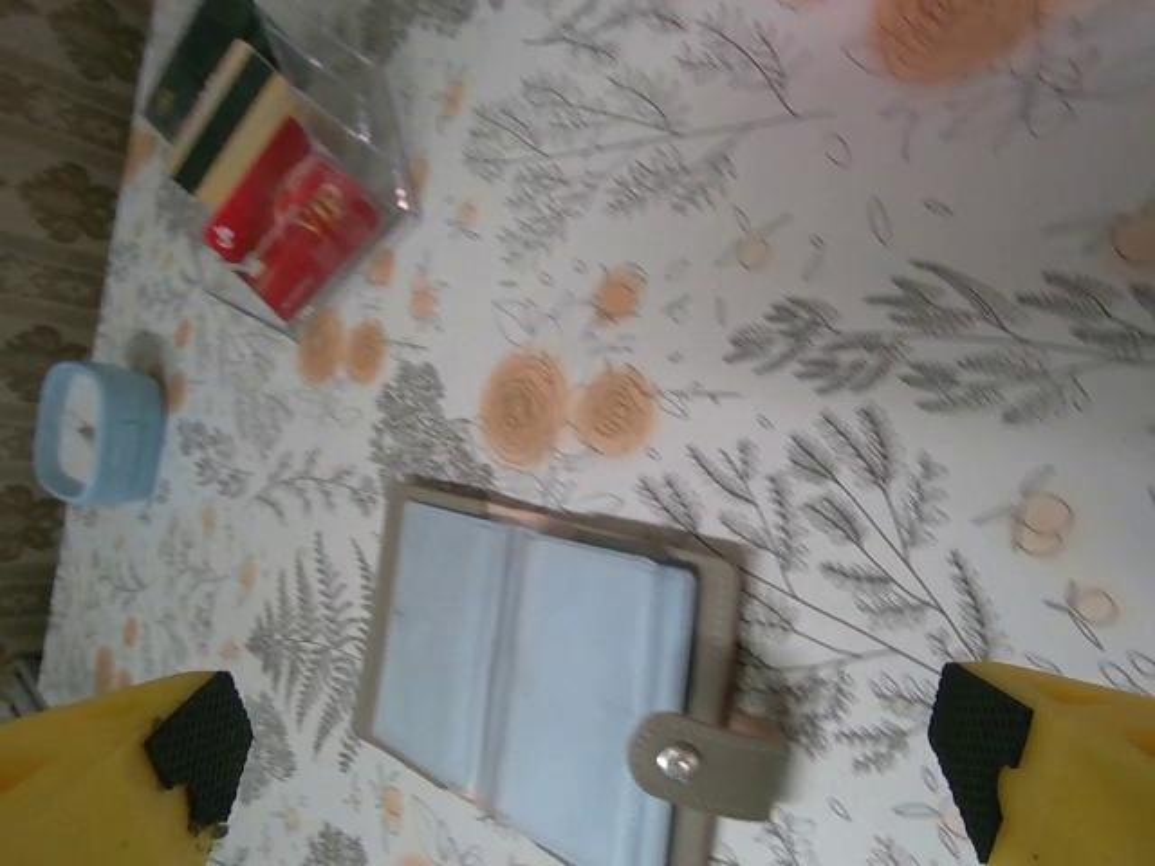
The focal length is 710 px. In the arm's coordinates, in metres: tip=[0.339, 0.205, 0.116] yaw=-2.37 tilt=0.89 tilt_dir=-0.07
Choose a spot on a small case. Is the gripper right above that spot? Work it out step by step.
Small case: at (547, 654)
Where the gripper would land: (858, 633)
Error right in the picture ≈ -0.098 m
Error up in the picture ≈ -0.011 m
Picture right, in the arm's axes = (cos(yaw), sin(yaw)) = (cos(-2.37), sin(-2.37)) = (-0.717, -0.697)
Picture up, in the arm's axes = (-sin(yaw), cos(yaw)) = (0.697, -0.717)
Move = error right × picture right + error up × picture up = -0.098 × (-0.717, -0.697) + (-0.011) × (0.697, -0.717) = (0.063, 0.076) m
Target = tip + move = (0.339, 0.205) + (0.063, 0.076) = (0.402, 0.281) m
Length of the move = √(0.063² + 0.076²) = 0.099 m
Lined up (within 0.02 m)? 0.099 ≥ 0.02, so no
